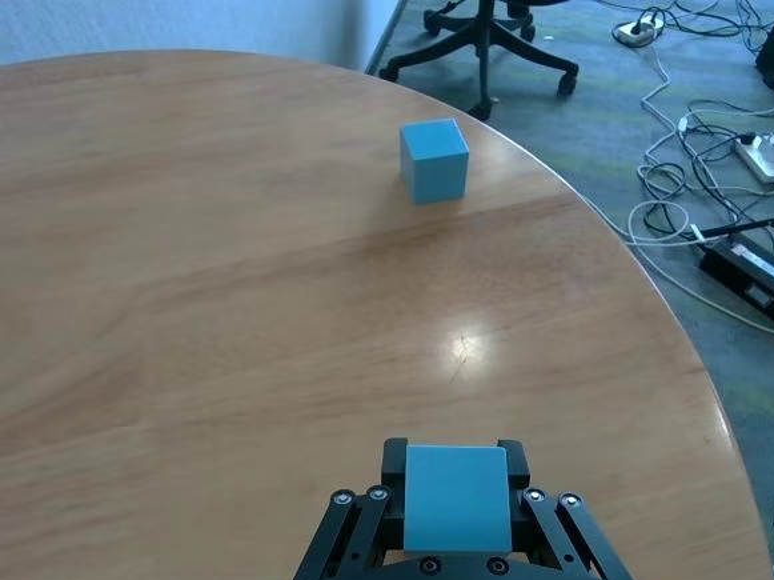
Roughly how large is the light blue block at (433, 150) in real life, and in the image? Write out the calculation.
Actual span ≈ 4.1 cm
Edge pixels: (430, 122), (439, 200)
Apparent span = √((439 - 430)² + (200 - 122)²) = 79 px
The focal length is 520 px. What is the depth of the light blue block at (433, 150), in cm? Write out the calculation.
Depth = focal length · actual span / apparent span = 520 · 4.1 / 79 = 27.0 cm
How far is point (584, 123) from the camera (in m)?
1.59
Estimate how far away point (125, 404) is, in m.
0.21
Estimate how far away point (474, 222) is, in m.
0.28
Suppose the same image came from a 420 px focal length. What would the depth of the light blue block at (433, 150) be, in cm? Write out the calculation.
Depth = focal length · actual span / apparent span = 420 · 4.1 / 79 = 21.8 cm
